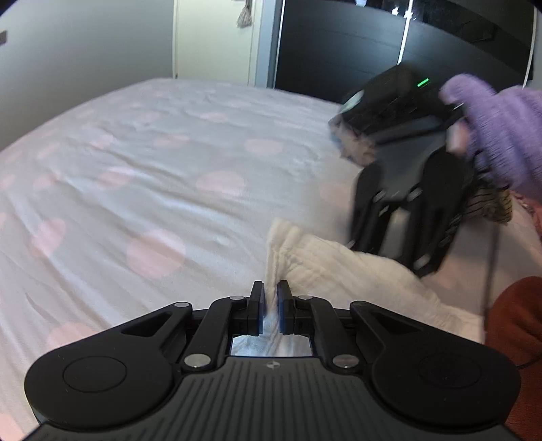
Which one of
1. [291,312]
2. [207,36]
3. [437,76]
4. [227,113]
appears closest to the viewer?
[291,312]

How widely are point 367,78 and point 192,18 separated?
1511 millimetres

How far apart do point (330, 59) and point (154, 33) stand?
57.27 inches

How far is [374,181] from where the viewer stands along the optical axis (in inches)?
8.18

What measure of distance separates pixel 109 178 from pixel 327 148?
41.1 centimetres

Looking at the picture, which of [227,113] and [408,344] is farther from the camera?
[227,113]

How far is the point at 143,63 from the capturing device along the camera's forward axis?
5.096 ft

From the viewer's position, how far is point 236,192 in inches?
13.57

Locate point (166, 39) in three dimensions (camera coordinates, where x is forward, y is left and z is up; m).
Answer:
(1.618, 0.929, 1.640)

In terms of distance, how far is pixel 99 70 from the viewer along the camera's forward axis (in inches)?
48.16

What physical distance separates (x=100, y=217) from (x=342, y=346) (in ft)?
1.085

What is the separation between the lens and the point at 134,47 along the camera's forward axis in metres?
1.383

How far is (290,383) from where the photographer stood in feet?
0.176

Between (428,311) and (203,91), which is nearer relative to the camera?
(428,311)

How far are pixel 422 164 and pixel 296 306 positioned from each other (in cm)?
14.5

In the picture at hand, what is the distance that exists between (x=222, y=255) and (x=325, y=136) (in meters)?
0.396

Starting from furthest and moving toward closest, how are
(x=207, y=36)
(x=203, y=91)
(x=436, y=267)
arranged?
(x=207, y=36), (x=203, y=91), (x=436, y=267)

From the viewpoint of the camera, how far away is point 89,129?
1.613 feet

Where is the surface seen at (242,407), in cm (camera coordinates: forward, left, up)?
(4.6, 0.7, -4.1)

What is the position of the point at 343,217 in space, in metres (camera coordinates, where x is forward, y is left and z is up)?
(0.331, -0.096, 0.013)

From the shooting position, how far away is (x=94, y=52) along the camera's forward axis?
3.586 ft

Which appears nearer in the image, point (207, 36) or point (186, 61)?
point (207, 36)

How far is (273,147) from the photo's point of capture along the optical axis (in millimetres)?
461
